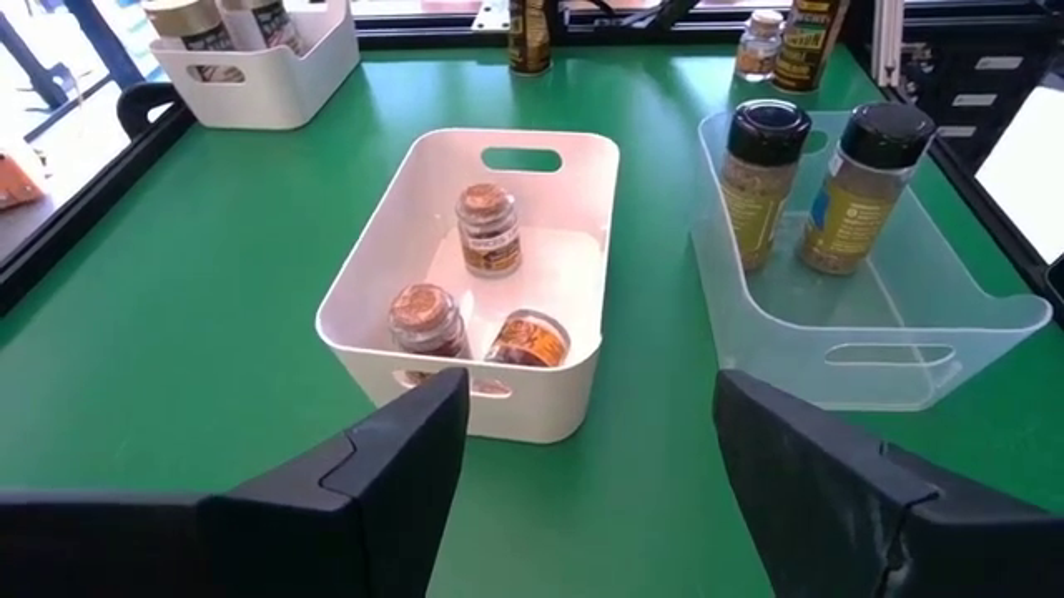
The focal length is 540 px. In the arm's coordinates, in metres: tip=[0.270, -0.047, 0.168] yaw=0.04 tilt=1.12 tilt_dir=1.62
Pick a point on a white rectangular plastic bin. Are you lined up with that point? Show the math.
White rectangular plastic bin: at (408, 249)
Going straight down, the gripper lands: below the picture
Offset right in the picture ≈ -0.099 m
Offset up in the picture ≈ 0.209 m
Picture right, in the arm's axes = (cos(yaw), sin(yaw)) = (cos(0.04), sin(0.04)) = (0.999, 0.040)
Picture up, in the arm's axes = (-sin(yaw), cos(yaw)) = (-0.040, 0.999)
Move = offset right × picture right + offset up × picture up = -0.099 × (0.999, 0.040) + 0.209 × (-0.040, 0.999) = (-0.107, 0.205) m
Target = tip + move = (0.270, -0.047) + (-0.107, 0.205) = (0.163, 0.158) m
Length of the move = √((-0.107)² + 0.205²) = 0.231 m
Lined up (within 0.02 m)? 0.231 ≥ 0.02, so no
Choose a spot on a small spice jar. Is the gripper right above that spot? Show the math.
Small spice jar: at (885, 140)
Going straight down, the gripper lands: below the picture
Offset right in the picture ≈ 0.184 m
Offset up in the picture ≈ 0.211 m
Picture right, in the arm's axes = (cos(yaw), sin(yaw)) = (cos(0.04), sin(0.04)) = (0.999, 0.040)
Picture up, in the arm's axes = (-sin(yaw), cos(yaw)) = (-0.040, 0.999)
Move = offset right × picture right + offset up × picture up = 0.184 × (0.999, 0.040) + 0.211 × (-0.040, 0.999) = (0.175, 0.218) m
Target = tip + move = (0.270, -0.047) + (0.175, 0.218) = (0.445, 0.171) m
Length of the move = √(0.175² + 0.218²) = 0.280 m
Lined up (within 0.02 m)? 0.280 ≥ 0.02, so no
